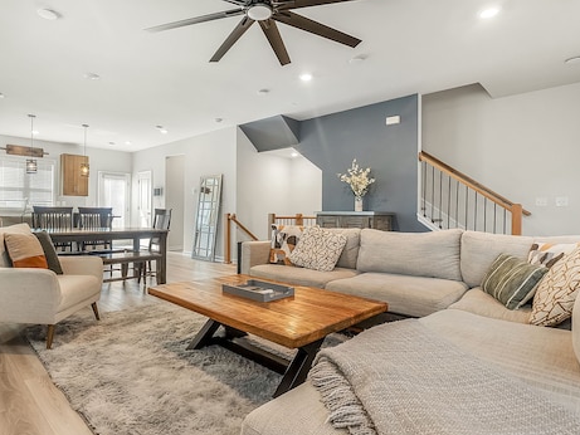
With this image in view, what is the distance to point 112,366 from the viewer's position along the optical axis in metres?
2.07

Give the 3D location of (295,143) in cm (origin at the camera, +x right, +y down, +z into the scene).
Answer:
(6, -141, 664)

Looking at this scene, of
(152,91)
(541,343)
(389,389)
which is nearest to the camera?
(389,389)

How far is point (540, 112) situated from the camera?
17.1ft

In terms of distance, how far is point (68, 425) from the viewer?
1.49 meters

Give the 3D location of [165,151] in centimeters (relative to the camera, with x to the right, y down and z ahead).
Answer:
(-319, -168, 841)

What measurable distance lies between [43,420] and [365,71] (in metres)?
4.43

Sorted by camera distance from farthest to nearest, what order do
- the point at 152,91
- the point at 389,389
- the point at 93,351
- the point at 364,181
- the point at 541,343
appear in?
the point at 364,181 > the point at 152,91 > the point at 93,351 > the point at 541,343 > the point at 389,389

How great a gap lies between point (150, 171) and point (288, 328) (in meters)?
8.44

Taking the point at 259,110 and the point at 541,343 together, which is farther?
the point at 259,110

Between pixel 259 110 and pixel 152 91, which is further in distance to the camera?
pixel 259 110

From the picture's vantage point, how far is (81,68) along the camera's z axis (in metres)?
3.83

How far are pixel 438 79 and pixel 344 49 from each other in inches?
66.3

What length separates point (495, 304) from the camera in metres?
2.28

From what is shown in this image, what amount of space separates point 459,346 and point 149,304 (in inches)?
117

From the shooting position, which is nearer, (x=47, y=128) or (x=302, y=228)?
(x=302, y=228)

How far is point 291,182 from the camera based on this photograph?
8.60 metres

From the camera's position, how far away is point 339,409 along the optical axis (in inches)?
40.3

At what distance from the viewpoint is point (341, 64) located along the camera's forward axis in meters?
4.07

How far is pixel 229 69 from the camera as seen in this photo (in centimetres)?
406

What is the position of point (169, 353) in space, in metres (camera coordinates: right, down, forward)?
(-0.84, 0.94, 2.29)

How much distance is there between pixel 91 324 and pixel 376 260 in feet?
8.52

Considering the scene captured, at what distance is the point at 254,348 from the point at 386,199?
13.0ft
